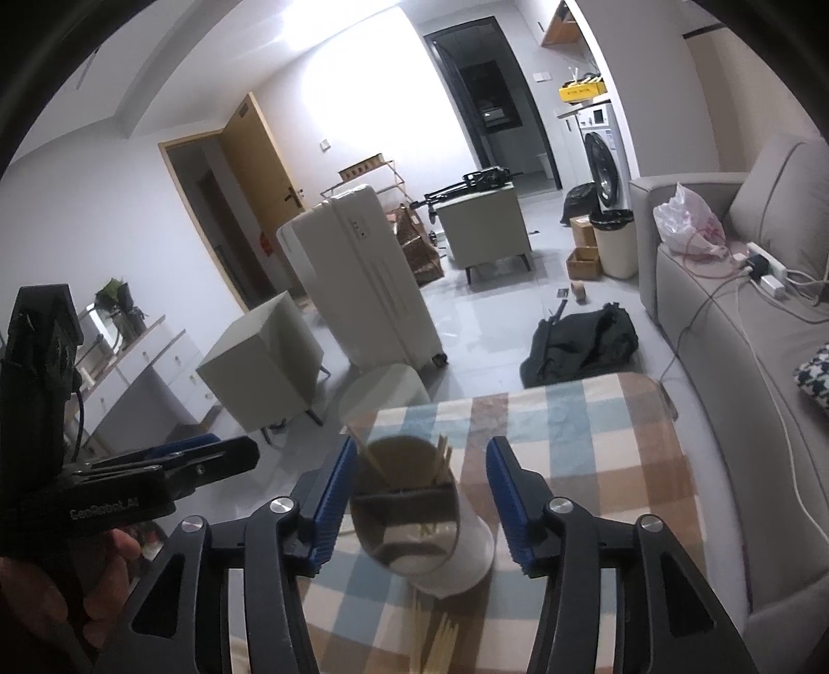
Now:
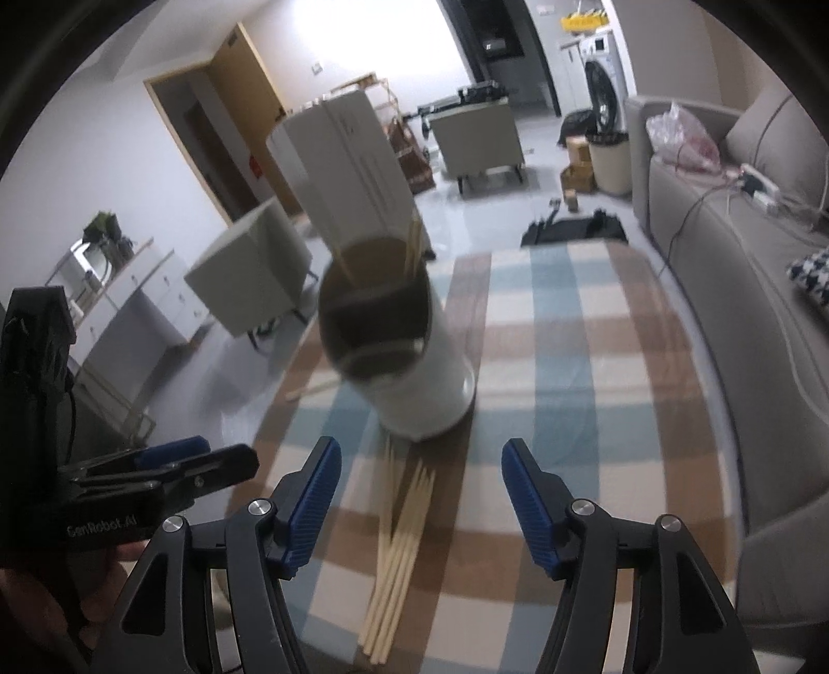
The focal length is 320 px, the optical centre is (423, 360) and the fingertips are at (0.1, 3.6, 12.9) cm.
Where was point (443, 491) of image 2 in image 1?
[465, 639]
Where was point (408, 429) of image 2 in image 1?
[433, 589]
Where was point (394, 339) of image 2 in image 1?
[420, 523]
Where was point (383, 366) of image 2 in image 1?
[410, 549]
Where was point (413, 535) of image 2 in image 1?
[439, 673]
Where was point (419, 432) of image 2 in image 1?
[443, 593]
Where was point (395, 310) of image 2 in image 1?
[421, 502]
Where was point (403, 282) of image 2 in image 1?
[432, 486]
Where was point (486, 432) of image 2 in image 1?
[504, 589]
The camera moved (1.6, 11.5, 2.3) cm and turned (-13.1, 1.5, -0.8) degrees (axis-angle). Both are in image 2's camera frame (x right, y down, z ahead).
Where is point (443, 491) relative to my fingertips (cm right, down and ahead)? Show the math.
Match in image 1: (465, 639)
Lens distortion: too large to triangulate
Depth by eye ≈ 28.5 cm
Right of the camera ≈ 1.9 cm
Down from the camera ≈ 12.4 cm
From the fingertips = (right, down, depth) - fingertips = (1.9, 12.4, 28.5) - (0.1, 3.6, 12.9) = (1.8, 8.8, 15.6) cm
Between the fingers? no
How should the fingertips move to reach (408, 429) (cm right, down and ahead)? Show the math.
Match in image 1: (433, 589)
Lens distortion: too large to triangulate
Depth by eye ≈ 31.0 cm
Right of the camera = (x - centre x) × depth / focal length = (408 - 423) × 31.0 / 320 = -1.5 cm
Down from the camera = (y - centre y) × depth / focal length = (429 - 360) × 31.0 / 320 = 6.7 cm
From the fingertips = (right, down, depth) - fingertips = (-1.5, 6.7, 31.0) - (0.1, 3.6, 12.9) = (-1.6, 3.1, 18.1) cm
Between the fingers? no
